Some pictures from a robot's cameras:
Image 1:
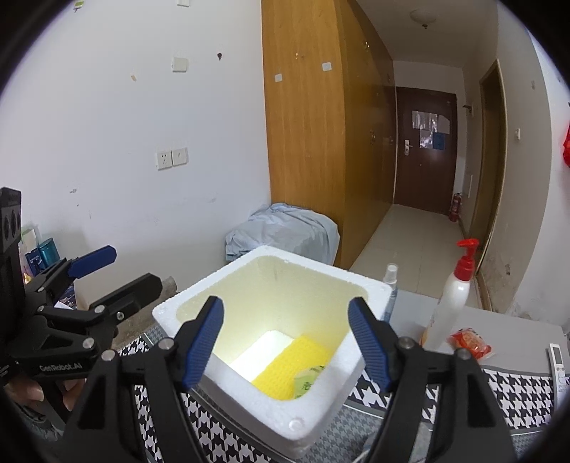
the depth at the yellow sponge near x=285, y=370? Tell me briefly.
The yellow sponge near x=285, y=370 sits 24.2 cm from the camera.
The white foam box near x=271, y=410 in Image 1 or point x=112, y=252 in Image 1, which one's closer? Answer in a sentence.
When point x=112, y=252 in Image 1 and the white foam box near x=271, y=410 in Image 1 are compared by distance to the camera, the closer is the white foam box near x=271, y=410 in Image 1.
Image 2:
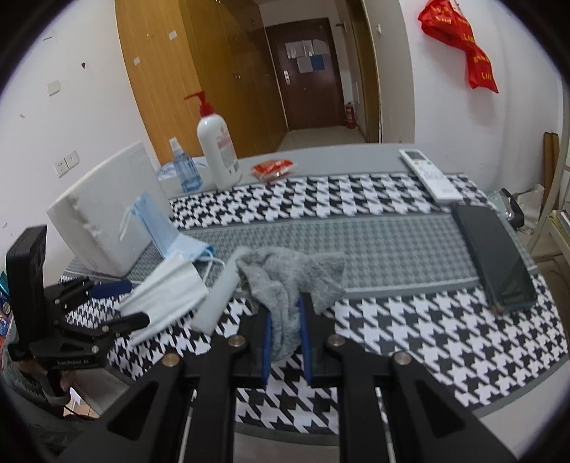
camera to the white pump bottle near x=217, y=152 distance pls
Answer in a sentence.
From the lens, the white pump bottle near x=217, y=152 is about 35.2 cm away.
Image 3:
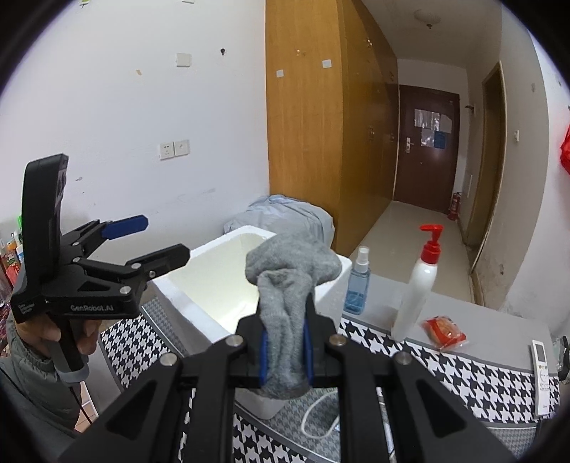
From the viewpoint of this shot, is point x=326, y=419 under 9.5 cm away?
no
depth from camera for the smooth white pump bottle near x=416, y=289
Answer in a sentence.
From where the picture was taken, the smooth white pump bottle near x=416, y=289 is about 26.0 cm away.
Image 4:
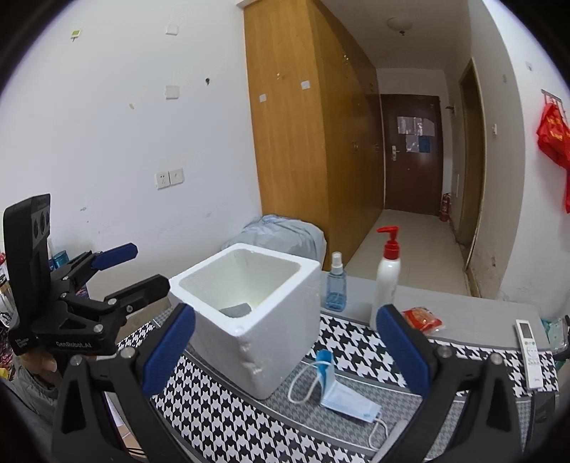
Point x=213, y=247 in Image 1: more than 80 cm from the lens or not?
yes
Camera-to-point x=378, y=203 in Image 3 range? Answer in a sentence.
The distance from the camera to point x=378, y=203 in Image 3 is 247.2 cm.
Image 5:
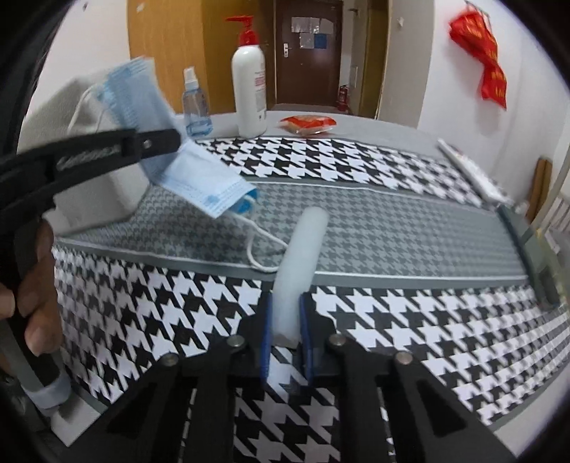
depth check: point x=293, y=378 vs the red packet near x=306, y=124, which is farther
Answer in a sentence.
Of point x=293, y=378 and the red packet near x=306, y=124, the one with the larger depth is the red packet near x=306, y=124.
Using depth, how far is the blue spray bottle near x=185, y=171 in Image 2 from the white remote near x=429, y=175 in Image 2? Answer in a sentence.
The actual distance between the blue spray bottle near x=185, y=171 in Image 2 and the white remote near x=429, y=175 in Image 2 is close to 46.5 cm.
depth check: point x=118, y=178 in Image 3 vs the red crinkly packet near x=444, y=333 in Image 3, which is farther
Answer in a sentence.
Of the two, point x=118, y=178 in Image 3 and the red crinkly packet near x=444, y=333 in Image 3, the farther is point x=118, y=178 in Image 3.
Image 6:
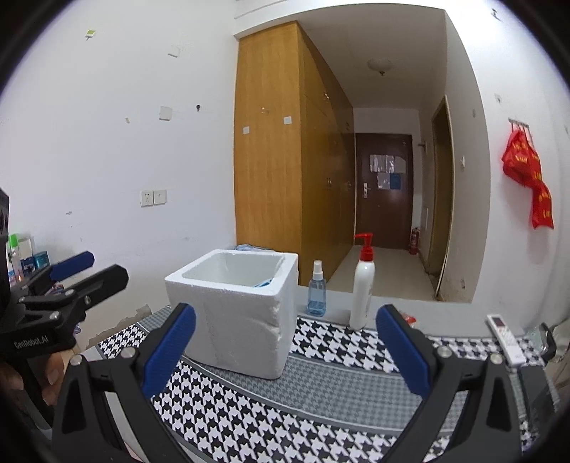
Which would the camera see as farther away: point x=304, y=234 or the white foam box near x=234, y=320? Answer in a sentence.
Of point x=304, y=234 and the white foam box near x=234, y=320, the more remote from the camera is point x=304, y=234.
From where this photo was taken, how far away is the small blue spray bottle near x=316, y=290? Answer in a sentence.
The small blue spray bottle near x=316, y=290 lies at roughly 47.1 cm from the camera.
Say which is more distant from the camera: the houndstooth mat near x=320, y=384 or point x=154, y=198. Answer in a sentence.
Between the houndstooth mat near x=320, y=384 and point x=154, y=198, the greater distance from the camera belongs to point x=154, y=198.
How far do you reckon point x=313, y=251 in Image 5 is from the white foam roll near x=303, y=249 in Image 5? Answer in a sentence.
Taking depth into account, point x=313, y=251 in Image 5 and the white foam roll near x=303, y=249 in Image 5 are 0.7 cm apart.
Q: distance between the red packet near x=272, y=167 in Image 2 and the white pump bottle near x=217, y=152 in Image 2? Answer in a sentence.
The estimated distance from the white pump bottle near x=217, y=152 in Image 2 to the red packet near x=272, y=167 in Image 2 is 10.3 cm.
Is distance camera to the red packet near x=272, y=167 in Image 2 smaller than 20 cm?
no
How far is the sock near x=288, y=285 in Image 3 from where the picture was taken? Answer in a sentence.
The sock near x=288, y=285 in Image 3 has a depth from the camera of 10.7 cm.
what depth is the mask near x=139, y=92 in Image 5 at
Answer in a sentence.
The camera sees the mask near x=139, y=92 in Image 5 at a depth of 8.8 cm.
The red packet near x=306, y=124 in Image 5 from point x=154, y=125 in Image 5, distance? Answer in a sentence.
The vector from the red packet near x=306, y=124 in Image 5 to point x=154, y=125 in Image 5 has a length of 23.0 cm.
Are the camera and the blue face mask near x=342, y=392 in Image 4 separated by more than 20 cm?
yes
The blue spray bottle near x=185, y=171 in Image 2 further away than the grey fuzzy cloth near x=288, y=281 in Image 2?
yes
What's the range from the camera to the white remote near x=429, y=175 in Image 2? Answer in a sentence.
The white remote near x=429, y=175 in Image 2 appears at a camera distance of 27.6 cm.
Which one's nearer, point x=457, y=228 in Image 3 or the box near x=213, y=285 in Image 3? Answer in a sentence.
Between the box near x=213, y=285 in Image 3 and point x=457, y=228 in Image 3, the nearer to the camera turns out to be the box near x=213, y=285 in Image 3.
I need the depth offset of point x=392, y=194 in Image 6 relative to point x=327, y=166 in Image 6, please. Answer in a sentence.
Point x=392, y=194 in Image 6 sits deeper in the scene than point x=327, y=166 in Image 6, by 138.0 cm.
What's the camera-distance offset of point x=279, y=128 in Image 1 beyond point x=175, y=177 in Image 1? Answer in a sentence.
The depth gap between point x=175, y=177 in Image 1 and the farther point x=279, y=128 in Image 1 is 37.9 cm.
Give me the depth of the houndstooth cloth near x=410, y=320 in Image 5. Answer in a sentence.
The houndstooth cloth near x=410, y=320 in Image 5 is at a depth of 11.9 cm.
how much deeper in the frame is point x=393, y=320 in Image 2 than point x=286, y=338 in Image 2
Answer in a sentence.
How much farther point x=393, y=320 in Image 2 is than point x=286, y=338 in Image 2 from the camera: 4.7 cm.
